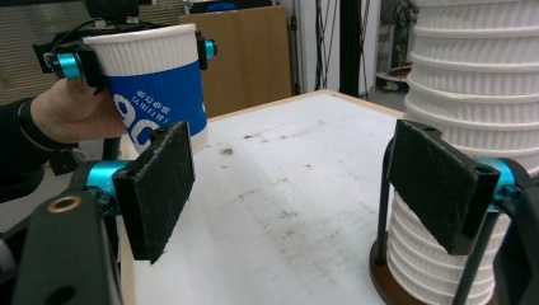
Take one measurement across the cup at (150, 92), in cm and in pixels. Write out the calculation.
Real size ~ 5.9 cm
Opposite edges: (112, 98), (201, 86)
Size in the image = sqrt((201 - 112)**2 + (98 - 86)**2) = 90 px
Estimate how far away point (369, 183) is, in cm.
37.2
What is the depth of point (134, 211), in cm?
7.3
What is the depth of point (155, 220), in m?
0.08
